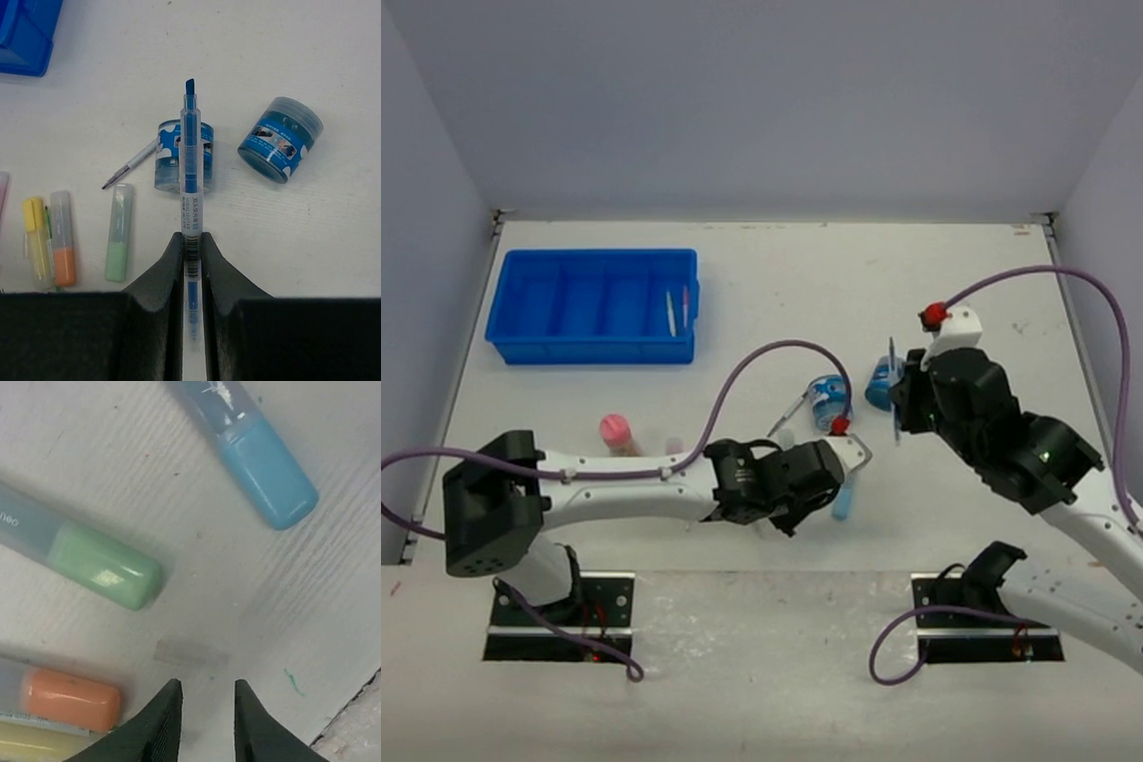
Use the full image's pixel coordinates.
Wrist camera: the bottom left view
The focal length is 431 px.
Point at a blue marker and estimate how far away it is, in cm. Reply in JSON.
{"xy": [248, 450], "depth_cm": 16.8}
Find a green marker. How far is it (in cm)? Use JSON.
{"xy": [34, 527], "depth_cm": 17.9}
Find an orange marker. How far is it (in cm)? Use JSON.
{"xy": [1, 682], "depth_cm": 20.1}
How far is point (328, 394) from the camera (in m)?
0.176
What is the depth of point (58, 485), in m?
0.189
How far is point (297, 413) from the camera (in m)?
0.179
